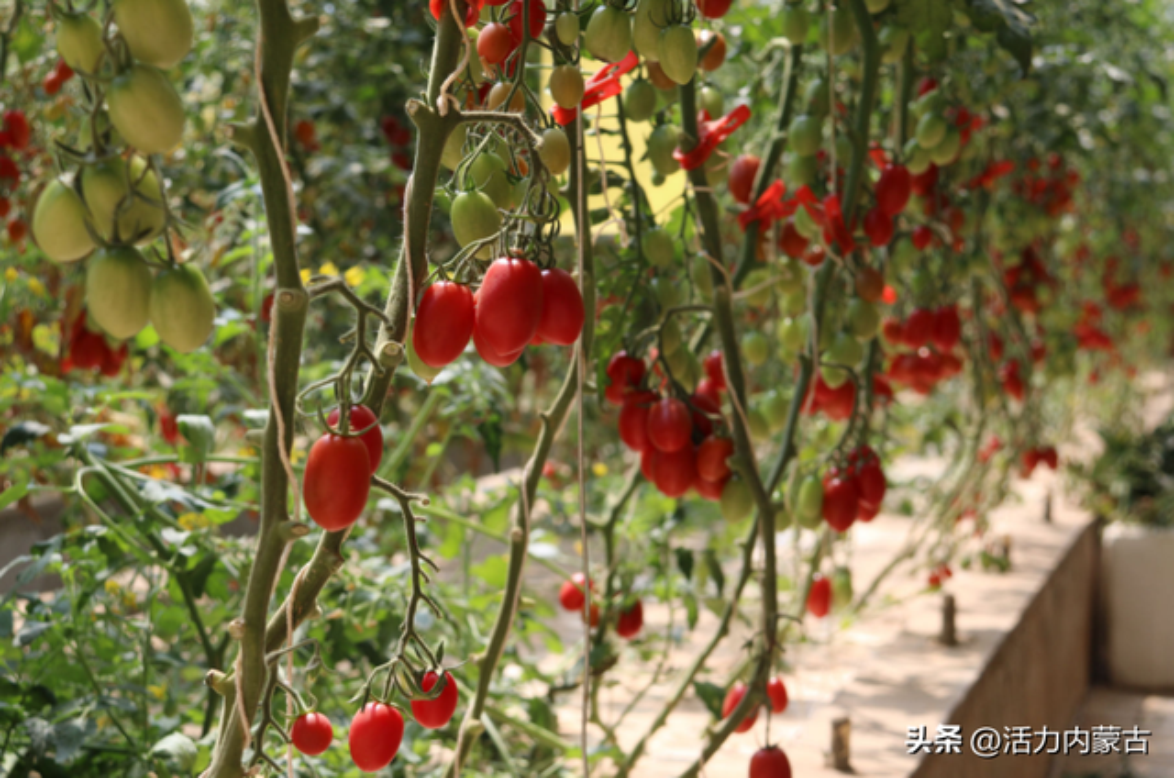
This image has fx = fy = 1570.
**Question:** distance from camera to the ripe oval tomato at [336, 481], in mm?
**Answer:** Approx. 726 mm.

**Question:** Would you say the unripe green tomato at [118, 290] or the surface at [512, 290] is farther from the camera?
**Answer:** The surface at [512, 290].

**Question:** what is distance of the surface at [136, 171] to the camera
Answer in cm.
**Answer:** Approx. 65.5 cm.

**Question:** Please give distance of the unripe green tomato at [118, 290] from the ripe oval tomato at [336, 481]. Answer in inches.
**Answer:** Approx. 5.6 in.

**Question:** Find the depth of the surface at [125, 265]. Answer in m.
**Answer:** Approx. 0.638 m.

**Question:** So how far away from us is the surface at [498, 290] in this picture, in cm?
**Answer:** Approx. 76.1 cm.

